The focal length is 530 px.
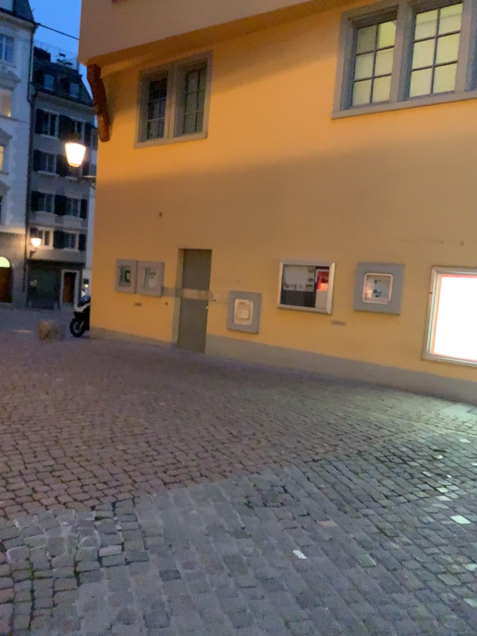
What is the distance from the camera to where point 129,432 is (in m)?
4.57

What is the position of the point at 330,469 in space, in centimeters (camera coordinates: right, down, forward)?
(71, 121, 404)

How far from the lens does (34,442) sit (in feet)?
13.4

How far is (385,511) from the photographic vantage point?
3328 millimetres

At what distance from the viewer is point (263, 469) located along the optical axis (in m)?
3.94

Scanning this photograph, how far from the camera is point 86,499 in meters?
3.19

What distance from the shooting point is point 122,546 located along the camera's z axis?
2684 millimetres

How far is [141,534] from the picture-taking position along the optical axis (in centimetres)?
282

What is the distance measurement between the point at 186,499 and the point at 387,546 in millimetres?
1210

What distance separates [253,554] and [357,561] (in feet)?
1.74

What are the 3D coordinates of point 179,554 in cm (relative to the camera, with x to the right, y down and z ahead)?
(-29, 121, 265)

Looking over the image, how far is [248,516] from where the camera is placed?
10.2ft

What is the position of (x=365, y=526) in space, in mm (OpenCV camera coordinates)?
(745, 1259, 3102)

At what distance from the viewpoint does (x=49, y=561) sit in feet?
8.22
